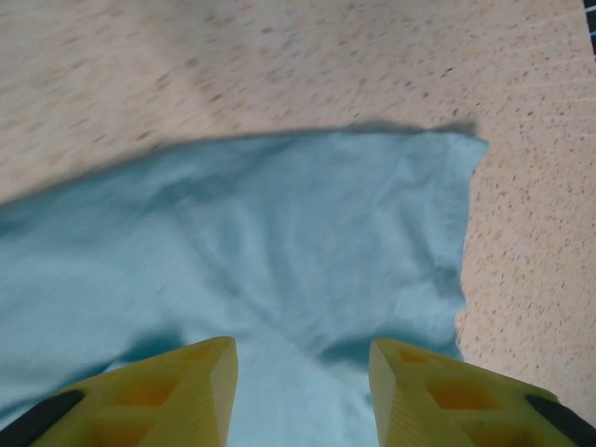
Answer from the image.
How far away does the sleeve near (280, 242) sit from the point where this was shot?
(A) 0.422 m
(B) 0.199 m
B
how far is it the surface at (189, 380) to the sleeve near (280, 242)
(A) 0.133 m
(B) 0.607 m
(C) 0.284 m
A
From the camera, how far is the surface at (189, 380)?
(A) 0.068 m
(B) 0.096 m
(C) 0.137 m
A
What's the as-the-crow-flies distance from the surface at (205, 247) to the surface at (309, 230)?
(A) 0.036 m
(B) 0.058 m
B
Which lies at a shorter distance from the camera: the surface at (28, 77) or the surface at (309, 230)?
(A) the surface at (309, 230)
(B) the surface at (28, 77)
B
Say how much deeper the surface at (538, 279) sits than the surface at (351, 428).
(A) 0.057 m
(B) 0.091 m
A
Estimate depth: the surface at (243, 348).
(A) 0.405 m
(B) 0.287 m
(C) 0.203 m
C
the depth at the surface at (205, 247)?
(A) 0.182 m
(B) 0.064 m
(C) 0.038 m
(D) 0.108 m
A
